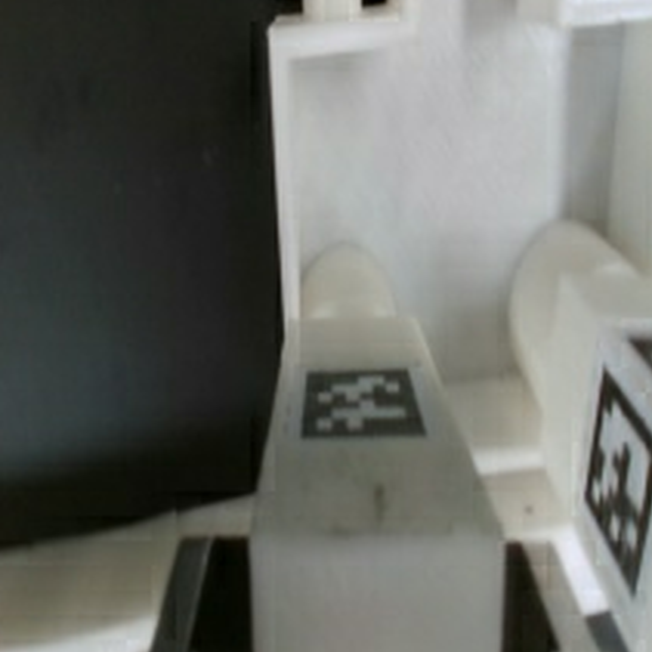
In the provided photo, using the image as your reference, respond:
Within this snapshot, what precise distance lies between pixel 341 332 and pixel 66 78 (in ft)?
0.311

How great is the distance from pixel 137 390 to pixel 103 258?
1.04 inches

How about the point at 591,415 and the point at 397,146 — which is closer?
the point at 591,415

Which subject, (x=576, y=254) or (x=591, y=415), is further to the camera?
(x=576, y=254)

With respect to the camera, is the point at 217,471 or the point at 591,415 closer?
the point at 591,415

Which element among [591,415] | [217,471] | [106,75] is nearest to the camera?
[591,415]

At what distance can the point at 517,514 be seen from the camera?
5.66 inches

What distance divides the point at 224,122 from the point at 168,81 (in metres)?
0.017

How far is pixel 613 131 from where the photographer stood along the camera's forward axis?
14.8cm

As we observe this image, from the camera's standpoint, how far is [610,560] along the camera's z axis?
110 millimetres

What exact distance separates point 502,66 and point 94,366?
0.447 feet

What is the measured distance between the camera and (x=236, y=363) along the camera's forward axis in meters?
0.160

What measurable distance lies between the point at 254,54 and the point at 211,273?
0.040 m

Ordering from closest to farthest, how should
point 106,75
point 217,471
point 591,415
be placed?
point 591,415 → point 106,75 → point 217,471

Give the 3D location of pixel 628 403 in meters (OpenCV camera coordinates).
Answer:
(0.064, 0.009, 0.103)

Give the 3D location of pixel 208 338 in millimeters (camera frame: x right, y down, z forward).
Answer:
(-38, 2, 157)

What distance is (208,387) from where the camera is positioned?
16.1 centimetres

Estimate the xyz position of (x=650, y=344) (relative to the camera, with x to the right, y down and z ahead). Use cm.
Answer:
(7.2, 0.2, 10.8)

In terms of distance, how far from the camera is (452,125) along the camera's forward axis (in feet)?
0.477

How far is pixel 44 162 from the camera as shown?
143 millimetres

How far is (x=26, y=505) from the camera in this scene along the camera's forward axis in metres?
0.168

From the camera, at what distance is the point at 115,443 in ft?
0.538

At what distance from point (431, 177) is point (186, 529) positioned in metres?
0.102
